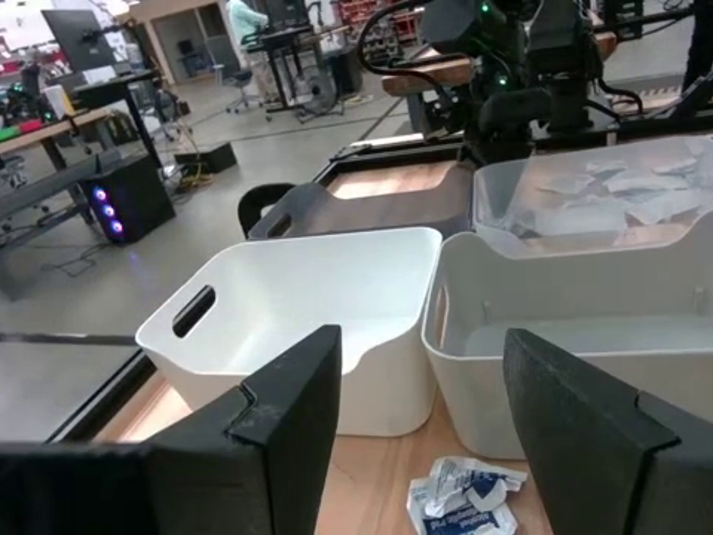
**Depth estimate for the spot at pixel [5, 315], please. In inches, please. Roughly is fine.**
118 inches

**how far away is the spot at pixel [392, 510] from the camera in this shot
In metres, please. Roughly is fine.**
0.27 metres

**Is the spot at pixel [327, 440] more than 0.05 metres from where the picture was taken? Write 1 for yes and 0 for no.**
1

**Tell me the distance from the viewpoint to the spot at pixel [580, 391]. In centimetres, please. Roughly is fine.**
7 centimetres

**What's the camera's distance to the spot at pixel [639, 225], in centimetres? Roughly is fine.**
45 centimetres

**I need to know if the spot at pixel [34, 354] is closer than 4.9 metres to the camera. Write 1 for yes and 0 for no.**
1

